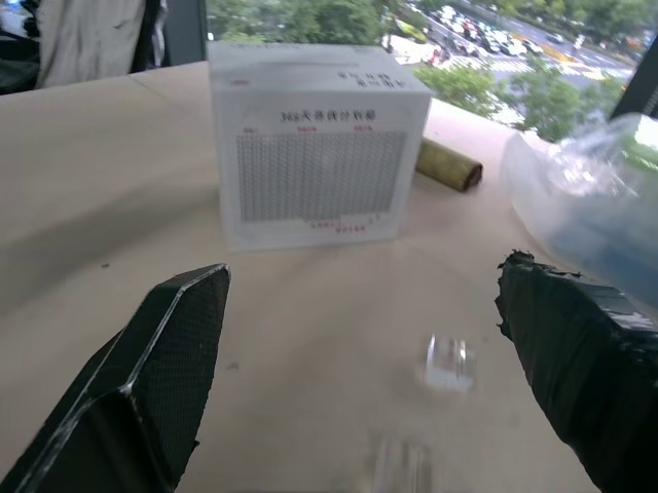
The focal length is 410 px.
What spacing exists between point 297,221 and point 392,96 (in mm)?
123

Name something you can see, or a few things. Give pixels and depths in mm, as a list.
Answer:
- gold-brown cylinder (448,164): 469 mm

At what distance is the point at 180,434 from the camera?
71 mm

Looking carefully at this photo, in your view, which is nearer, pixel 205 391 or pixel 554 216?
pixel 205 391

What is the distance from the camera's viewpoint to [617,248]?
0.374m

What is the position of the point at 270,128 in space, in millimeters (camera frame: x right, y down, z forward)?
(-37, -84, 290)

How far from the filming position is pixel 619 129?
15.87 inches

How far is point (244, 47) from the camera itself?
13.96 inches

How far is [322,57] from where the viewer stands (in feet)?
1.174

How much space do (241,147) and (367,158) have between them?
0.100 meters

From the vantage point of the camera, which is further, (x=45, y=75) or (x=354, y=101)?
(x=45, y=75)

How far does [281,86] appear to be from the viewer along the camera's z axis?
286mm

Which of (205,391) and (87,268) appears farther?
(87,268)

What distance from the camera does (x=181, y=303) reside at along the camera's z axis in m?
0.073

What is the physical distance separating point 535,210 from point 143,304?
17.38 inches

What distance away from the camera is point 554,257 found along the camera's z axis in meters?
0.414

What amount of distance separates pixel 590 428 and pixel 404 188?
0.295m

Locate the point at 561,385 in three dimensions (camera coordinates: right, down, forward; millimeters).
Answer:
(44, 26, 74)
